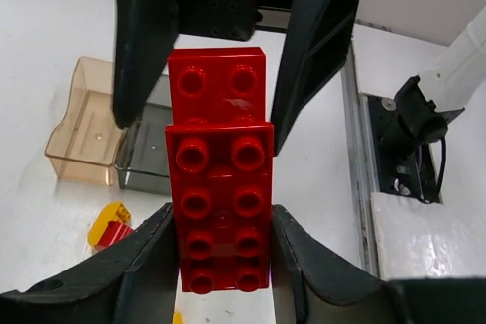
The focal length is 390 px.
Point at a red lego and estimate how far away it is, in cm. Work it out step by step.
Pixel: (220, 154)
Edges: (216, 49), (225, 290)
Size in the image = sqrt((225 - 216)^2 + (290 - 49)^2) = 241 px
True size ≈ 8.1 cm
Depth = focal length * true size / size in the image = 390 * 8.1 / 241 = 13.1 cm
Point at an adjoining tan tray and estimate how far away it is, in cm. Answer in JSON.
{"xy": [81, 147], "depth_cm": 53.0}
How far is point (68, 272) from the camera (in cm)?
8.4
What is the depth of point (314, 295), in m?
0.06
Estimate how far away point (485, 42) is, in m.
0.44
